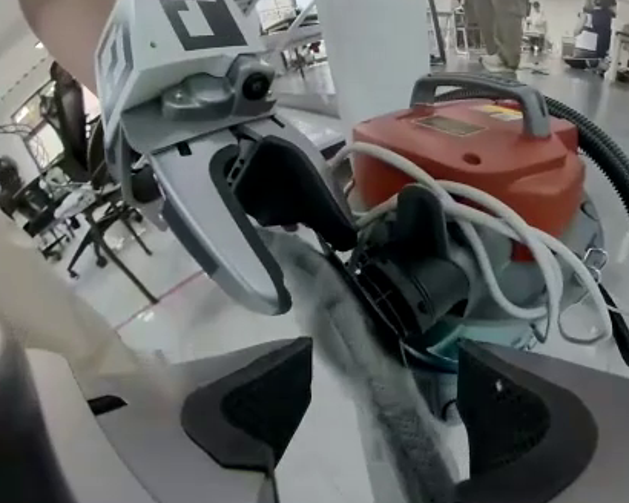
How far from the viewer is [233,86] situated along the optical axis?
4.97 inches

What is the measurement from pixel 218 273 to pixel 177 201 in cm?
4.1

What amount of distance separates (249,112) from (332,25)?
24.31 inches

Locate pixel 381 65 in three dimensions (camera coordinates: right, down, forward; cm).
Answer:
(15.4, -51.0, 49.9)

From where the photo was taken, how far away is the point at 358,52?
18.99 inches

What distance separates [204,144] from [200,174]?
0.072 ft

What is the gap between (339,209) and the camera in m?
0.166

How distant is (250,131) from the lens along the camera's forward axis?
0.495 feet

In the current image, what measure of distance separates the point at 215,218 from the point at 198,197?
1.4 centimetres

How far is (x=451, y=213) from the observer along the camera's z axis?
115mm

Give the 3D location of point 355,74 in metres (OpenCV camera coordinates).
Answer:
(0.088, -0.492, 0.534)

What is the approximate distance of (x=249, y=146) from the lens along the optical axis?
153 millimetres

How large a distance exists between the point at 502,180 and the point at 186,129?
190 millimetres

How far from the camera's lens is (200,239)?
109 mm

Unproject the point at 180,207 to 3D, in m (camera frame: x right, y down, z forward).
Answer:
(-0.067, -0.020, 0.111)

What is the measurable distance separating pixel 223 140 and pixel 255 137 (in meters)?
0.026

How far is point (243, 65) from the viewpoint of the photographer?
0.402ft

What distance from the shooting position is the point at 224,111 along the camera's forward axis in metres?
0.132
